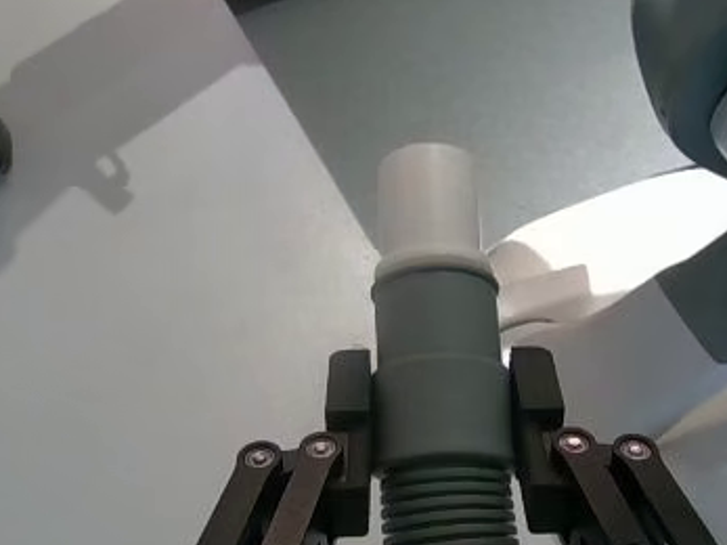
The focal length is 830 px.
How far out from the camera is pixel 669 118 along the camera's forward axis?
57.1 cm

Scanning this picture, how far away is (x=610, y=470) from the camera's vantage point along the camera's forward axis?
151 millimetres

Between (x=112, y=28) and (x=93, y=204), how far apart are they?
0.325ft

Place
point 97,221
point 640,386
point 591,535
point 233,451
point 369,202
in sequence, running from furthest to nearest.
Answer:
point 369,202, point 640,386, point 97,221, point 233,451, point 591,535

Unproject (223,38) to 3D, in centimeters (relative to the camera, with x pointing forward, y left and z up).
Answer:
(37.3, 6.2, 10.4)

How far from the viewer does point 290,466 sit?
15.9 cm

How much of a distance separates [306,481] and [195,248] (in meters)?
0.173

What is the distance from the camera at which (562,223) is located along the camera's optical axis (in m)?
1.062

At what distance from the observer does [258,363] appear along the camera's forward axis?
0.285 meters

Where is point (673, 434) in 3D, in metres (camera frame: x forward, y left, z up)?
(0.871, -0.336, -0.176)

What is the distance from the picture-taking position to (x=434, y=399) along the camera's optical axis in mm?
166

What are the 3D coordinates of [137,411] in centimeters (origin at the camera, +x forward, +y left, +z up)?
(26.7, 7.2, -4.5)

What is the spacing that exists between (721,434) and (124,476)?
0.792 meters

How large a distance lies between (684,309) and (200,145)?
1.922 feet

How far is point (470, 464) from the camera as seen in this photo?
0.162m

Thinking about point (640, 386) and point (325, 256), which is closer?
point (325, 256)

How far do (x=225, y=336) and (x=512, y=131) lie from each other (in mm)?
1362

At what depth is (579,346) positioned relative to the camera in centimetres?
83.7

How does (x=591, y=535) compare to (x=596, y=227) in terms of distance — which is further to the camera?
(x=596, y=227)

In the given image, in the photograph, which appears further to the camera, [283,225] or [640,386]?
[640,386]

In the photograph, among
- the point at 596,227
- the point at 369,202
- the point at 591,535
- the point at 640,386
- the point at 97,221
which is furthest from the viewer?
the point at 369,202

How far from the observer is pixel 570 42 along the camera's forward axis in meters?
1.715

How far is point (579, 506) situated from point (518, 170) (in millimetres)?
1421
